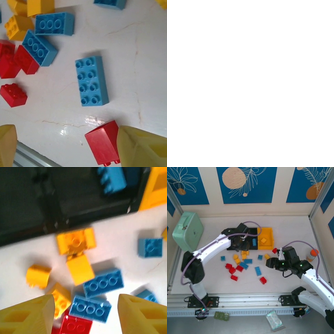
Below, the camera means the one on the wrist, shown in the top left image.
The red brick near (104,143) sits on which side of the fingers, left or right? Right, judging by the image.
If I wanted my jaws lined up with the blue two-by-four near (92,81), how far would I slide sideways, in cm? It's 3.3 cm right.
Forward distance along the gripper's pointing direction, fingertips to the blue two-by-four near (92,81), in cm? Still 12.4 cm.
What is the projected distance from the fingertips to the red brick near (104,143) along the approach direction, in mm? Approx. 73 mm.
